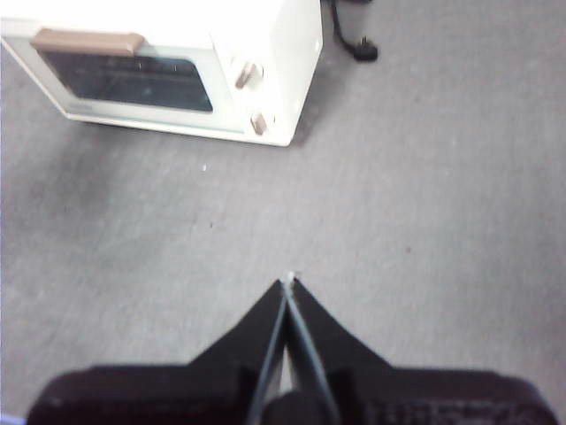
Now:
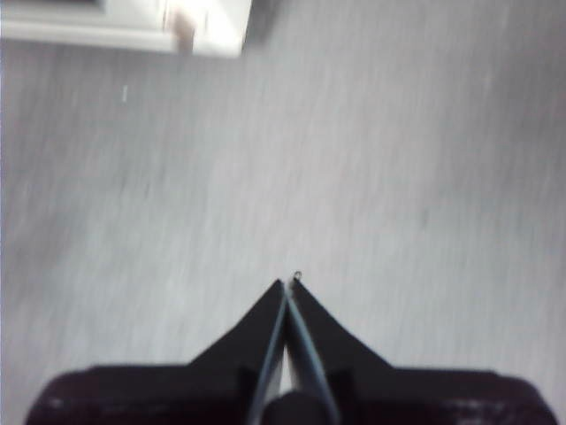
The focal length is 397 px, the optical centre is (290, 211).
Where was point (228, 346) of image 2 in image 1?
on the gripper
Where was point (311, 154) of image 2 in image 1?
[330, 209]
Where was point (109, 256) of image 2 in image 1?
[174, 270]
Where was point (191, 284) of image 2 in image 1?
[235, 292]
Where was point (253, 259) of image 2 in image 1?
[283, 276]
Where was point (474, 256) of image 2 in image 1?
[443, 279]
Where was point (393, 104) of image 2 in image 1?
[385, 183]
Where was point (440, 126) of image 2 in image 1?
[417, 197]
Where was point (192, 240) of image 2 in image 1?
[239, 261]
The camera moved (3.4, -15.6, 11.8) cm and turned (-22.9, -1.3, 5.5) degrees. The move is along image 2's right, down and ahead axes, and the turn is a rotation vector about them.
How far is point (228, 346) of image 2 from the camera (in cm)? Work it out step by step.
Same point in image 1: it moves with the camera, so can't triangulate
Depth by eye ≈ 8.6 cm
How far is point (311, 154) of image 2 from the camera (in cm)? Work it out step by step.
Same point in image 1: (330, 209)
Lens distortion: small
Corrected for the turn = (330, 209) rotated by (22.9, 1.3, -5.5) degrees = (335, 36)
Parallax in y = 36 - 154 = -118 px
Pixels from centre = 36 - 211 = -175 px
Depth = (focal length × move down - pixels from centre × move ahead) / parallax = (397 × (-15.6) - (-175) × 11.8) / (-118) = (-6193.2 - (-2065)) / (-118) = -4128.2 / (-118) = 35.0 cm
